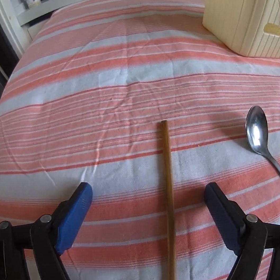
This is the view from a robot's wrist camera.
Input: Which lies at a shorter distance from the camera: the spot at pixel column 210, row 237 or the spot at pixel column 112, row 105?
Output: the spot at pixel column 210, row 237
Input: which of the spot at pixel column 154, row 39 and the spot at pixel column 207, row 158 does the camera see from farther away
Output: the spot at pixel column 154, row 39
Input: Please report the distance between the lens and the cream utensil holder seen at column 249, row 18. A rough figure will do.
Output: approx. 13 cm
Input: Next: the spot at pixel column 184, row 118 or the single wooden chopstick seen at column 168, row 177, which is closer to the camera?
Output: the single wooden chopstick seen at column 168, row 177
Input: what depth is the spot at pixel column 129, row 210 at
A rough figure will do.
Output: approx. 11 cm
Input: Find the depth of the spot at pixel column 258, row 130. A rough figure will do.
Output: approx. 11 cm
